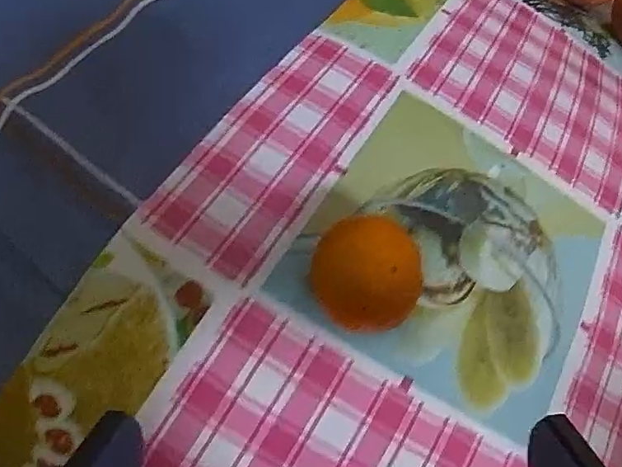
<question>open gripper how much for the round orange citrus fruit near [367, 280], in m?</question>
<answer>0.034 m</answer>
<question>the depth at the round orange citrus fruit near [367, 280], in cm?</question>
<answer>14.8 cm</answer>
